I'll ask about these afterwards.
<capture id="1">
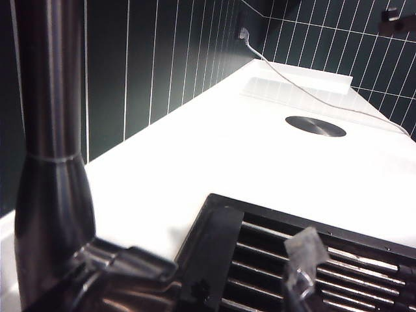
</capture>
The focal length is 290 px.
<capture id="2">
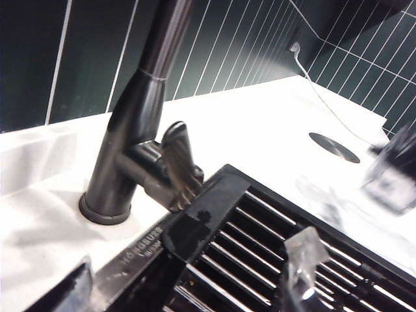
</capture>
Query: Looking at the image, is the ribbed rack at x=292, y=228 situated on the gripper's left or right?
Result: right
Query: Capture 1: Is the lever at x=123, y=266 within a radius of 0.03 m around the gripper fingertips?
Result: No
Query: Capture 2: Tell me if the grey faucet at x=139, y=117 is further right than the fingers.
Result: No
